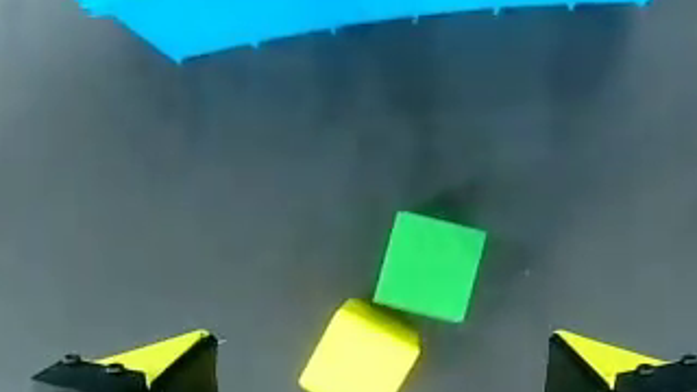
Q: Tell me whether the green cube at (430, 271) needs to go down or up in the image to reach the yellow cube at (362, 362).
Options: down | up
A: down
Q: is the green cube at (430, 271) more than 0.5 inches across
Options: No | Yes
A: Yes
